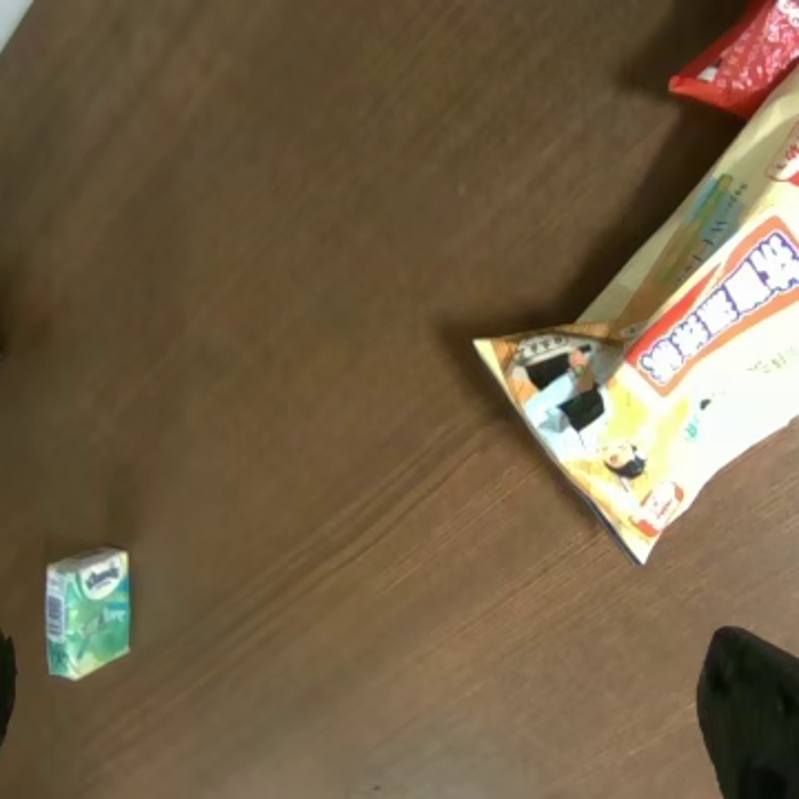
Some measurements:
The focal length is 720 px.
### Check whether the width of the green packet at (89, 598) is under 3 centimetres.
No.

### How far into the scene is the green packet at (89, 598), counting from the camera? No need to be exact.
About 47 centimetres.

